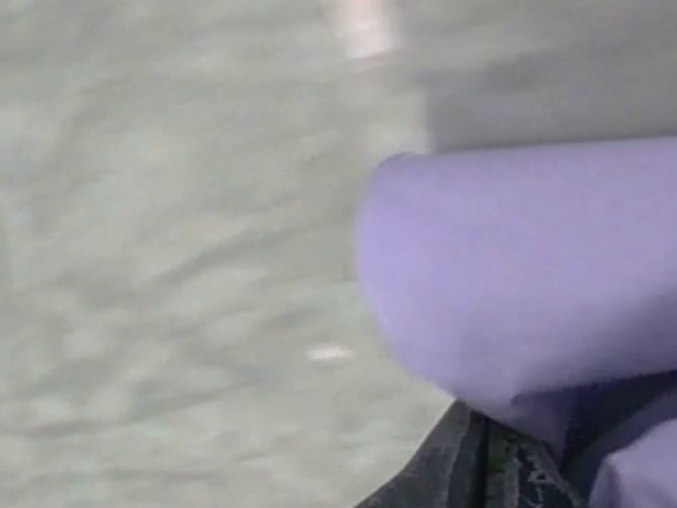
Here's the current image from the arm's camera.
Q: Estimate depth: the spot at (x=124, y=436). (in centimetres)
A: 18.6
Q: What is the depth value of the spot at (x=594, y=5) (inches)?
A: 4.5
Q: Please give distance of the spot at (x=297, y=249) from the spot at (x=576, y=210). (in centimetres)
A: 4.6
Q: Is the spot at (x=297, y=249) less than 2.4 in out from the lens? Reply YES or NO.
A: NO
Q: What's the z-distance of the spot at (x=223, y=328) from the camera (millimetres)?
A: 164
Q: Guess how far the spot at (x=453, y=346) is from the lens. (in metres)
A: 0.138
